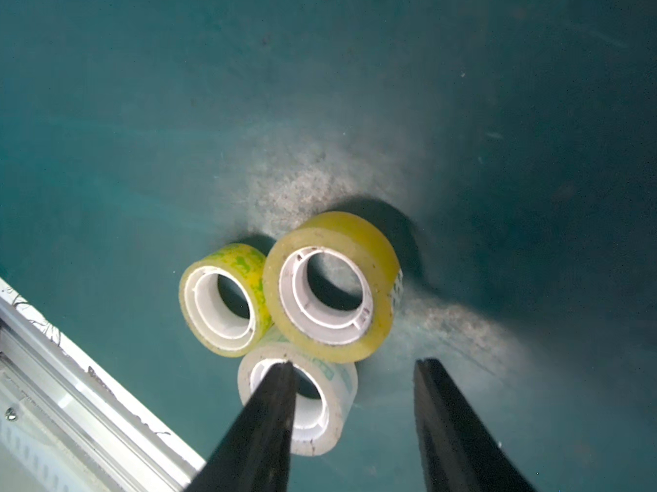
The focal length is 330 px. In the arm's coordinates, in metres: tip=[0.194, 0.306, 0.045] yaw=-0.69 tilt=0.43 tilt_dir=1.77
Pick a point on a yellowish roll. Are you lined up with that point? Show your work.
Yellowish roll: pixel (336, 335)
Going straight down, the gripper lands at: (366, 351)
Error right in the picture ≈ -0.011 m
Error up in the picture ≈ 0.002 m
Picture right, in the arm's axes = (cos(yaw), sin(yaw)) = (cos(-0.69), sin(-0.69)) = (0.771, -0.637)
Picture up, in the arm's axes = (-sin(yaw), cos(yaw)) = (0.637, 0.771)
Move = error right × picture right + error up × picture up = -0.011 × (0.771, -0.637) + 0.002 × (0.637, 0.771) = (-0.007, 0.009) m
New position = tip + move = (0.194, 0.306) + (-0.007, 0.009) = (0.187, 0.315) m
Distance to move = √((-0.007)² + 0.009²) = 0.011 m
Lined up (within 0.02 m)? 0.011 < 0.02, so yes
